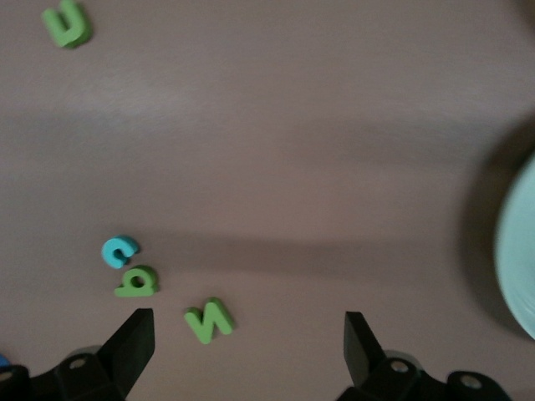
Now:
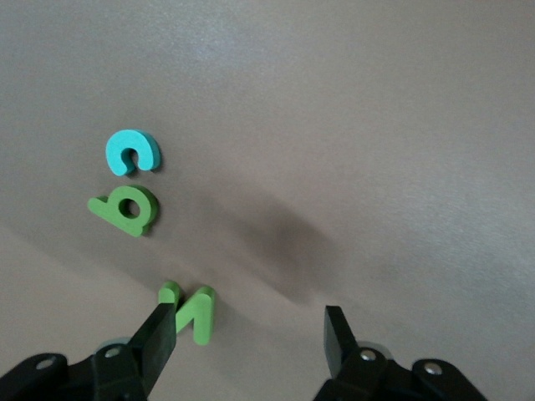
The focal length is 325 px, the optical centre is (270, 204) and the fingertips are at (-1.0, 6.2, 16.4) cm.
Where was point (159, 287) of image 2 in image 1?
[183, 315]
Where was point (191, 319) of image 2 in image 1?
[213, 322]
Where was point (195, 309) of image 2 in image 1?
[210, 315]
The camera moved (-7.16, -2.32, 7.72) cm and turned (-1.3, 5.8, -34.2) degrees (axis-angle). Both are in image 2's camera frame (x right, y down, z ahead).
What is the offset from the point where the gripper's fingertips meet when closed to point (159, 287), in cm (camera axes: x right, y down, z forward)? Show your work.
Match in image 1: (183, 315)
Lens distortion: small
Without the rotation = (183, 315) rotated by (1.3, -5.8, 34.2) degrees = (101, 232)
Parallax in x = 101 − 159 = -58 px
Pixels from centre = 101 − 270 = -169 px
Depth = (focal length × move right − pixels from centre × move ahead) ÷ parallax = (325 × (-7.16) − (-169) × 7.72) ÷ (-58) = (-2327 − (-1304.68)) ÷ (-58) = -1022.32 ÷ (-58) = 17.6 cm
Right of the camera = (x − centre x) × depth ÷ focal length = (159 − 270) × 17.6 ÷ 325 = -6.0 cm
Down from the camera = (y − centre y) × depth ÷ focal length = (287 − 204) × 17.6 ÷ 325 = 4.5 cm
From the fingertips = (right, down, depth) − fingertips = (-6.0, 4.5, 17.6) − (-1.0, 6.2, 16.4) = (-5.0, -1.7, 1.2) cm
Between the fingers? no
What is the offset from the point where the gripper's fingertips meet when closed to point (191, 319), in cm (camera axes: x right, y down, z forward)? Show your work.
Match in image 1: (213, 322)
Lens distortion: small
Without the rotation = (213, 322) rotated by (1.3, -5.8, 34.2) degrees = (124, 255)
Parallax in x = 124 − 191 = -67 px
Pixels from centre = 124 − 270 = -146 px
Depth = (focal length × move right − pixels from centre × move ahead) ÷ parallax = (325 × (-7.16) − (-146) × 7.72) ÷ (-67) = (-2327 − (-1127.12)) ÷ (-67) = -1199.88 ÷ (-67) = 17.9 cm
Right of the camera = (x − centre x) × depth ÷ focal length = (191 − 270) × 17.9 ÷ 325 = -4.4 cm
Down from the camera = (y − centre y) × depth ÷ focal length = (319 − 204) × 17.9 ÷ 325 = 6.3 cm
From the fingertips = (right, down, depth) − fingertips = (-4.4, 6.3, 17.9) − (-1.0, 6.2, 16.4) = (-3.4, 0.1, 1.5) cm
Between the fingers? maybe
